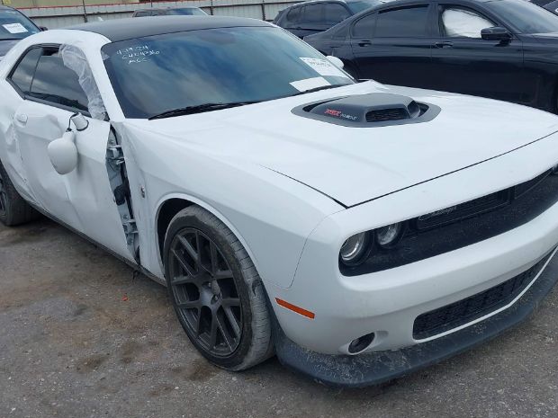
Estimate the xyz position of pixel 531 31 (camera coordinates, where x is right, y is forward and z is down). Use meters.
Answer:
(2.55, 6.37, -1.80)

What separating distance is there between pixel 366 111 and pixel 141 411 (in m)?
1.63

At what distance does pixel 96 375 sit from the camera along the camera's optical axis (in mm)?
2909

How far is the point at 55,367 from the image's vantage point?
3008 mm

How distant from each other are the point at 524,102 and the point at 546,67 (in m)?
0.41

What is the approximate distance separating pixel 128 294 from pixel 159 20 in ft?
5.50

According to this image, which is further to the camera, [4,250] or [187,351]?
[4,250]

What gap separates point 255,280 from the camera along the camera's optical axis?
2463mm

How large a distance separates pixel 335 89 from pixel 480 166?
1406mm

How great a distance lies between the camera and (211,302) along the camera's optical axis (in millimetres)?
2800

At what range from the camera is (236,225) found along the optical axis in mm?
2454

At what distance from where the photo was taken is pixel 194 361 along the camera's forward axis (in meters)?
2.95

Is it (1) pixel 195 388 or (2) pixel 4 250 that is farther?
(2) pixel 4 250

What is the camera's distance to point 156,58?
134 inches

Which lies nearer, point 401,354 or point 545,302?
point 401,354

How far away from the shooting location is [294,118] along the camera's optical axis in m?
3.02

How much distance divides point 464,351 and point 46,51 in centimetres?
313

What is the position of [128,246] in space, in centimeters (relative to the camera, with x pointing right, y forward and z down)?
(-77, 328, 19)

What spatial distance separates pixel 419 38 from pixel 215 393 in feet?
17.8

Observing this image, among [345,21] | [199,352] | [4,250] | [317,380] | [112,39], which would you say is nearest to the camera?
[317,380]

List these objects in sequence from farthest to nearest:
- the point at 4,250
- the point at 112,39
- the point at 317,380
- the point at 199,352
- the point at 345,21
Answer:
the point at 345,21 > the point at 4,250 > the point at 112,39 > the point at 199,352 > the point at 317,380

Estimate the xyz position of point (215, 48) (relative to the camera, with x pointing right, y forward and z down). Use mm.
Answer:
(-356, 3582, -904)

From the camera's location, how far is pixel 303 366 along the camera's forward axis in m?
2.43
